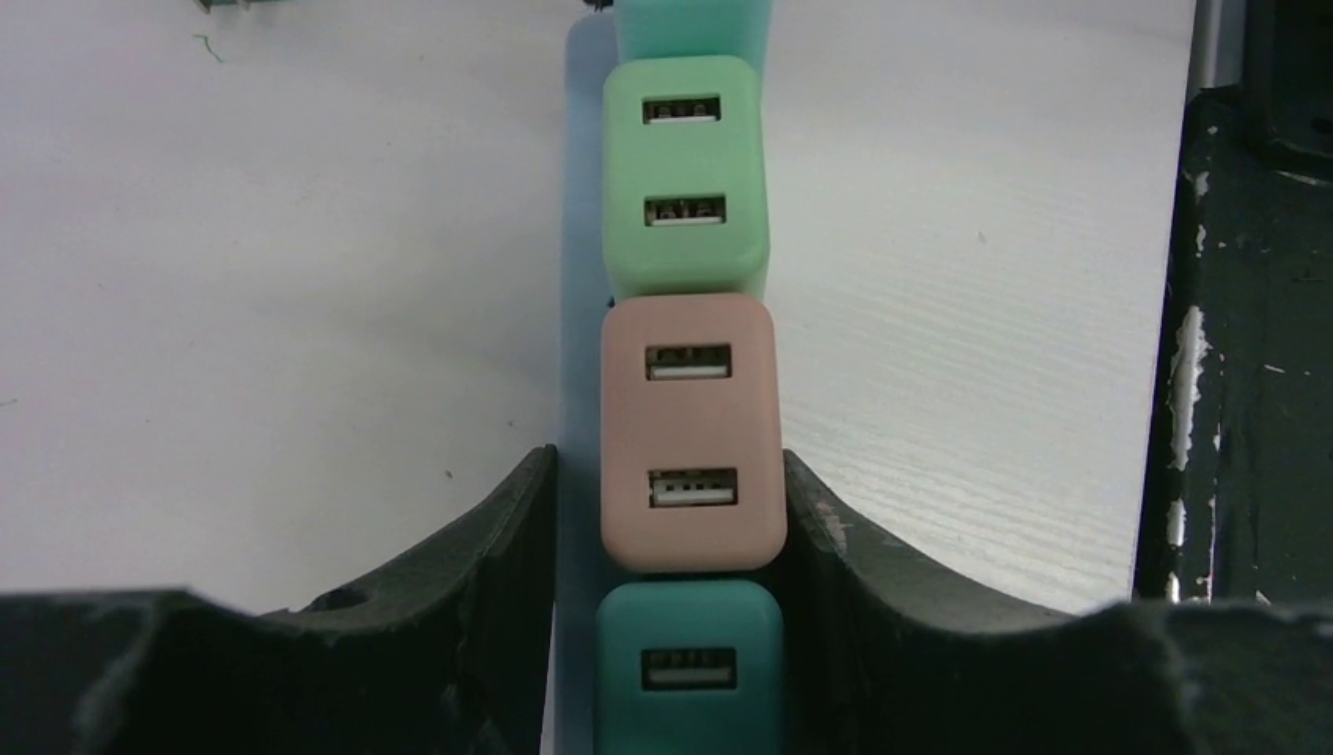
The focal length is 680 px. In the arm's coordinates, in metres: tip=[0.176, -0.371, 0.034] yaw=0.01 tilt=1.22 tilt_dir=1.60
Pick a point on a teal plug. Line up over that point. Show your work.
Teal plug: pixel (687, 633)
Going straight down, the gripper lands at: (668, 464)
Error right in the picture ≈ 0.006 m
Error up in the picture ≈ -0.034 m
Picture right, in the arm's axes = (cos(yaw), sin(yaw)) = (cos(0.01), sin(0.01)) = (1.000, 0.010)
Picture up, in the arm's axes = (-sin(yaw), cos(yaw)) = (-0.010, 1.000)
Move = error right × picture right + error up × picture up = 0.006 × (1.000, 0.010) + (-0.034) × (-0.010, 1.000) = (0.006, -0.034) m
New position = tip + move = (0.176, -0.371) + (0.006, -0.034) = (0.182, -0.405) m
Distance to move = √(0.006² + (-0.034)²) = 0.035 m
Lined up before the move (within 0.02 m)? 0.035 ≥ 0.02, so no
